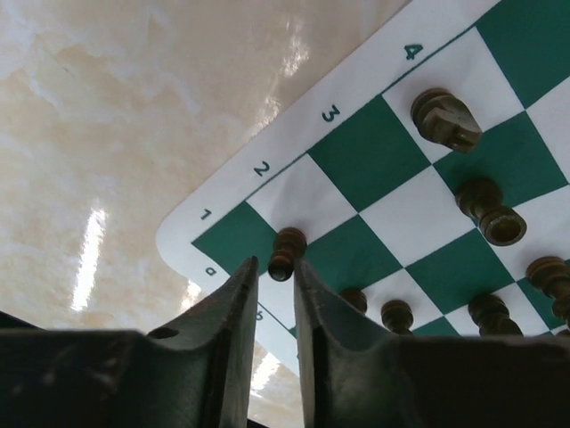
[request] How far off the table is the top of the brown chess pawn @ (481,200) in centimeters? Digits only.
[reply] 3.1
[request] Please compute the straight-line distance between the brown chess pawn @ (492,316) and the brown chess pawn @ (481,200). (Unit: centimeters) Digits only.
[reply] 6.1
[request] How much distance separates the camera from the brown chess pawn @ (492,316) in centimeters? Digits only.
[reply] 15.8
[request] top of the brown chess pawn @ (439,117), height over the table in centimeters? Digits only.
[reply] 3.8
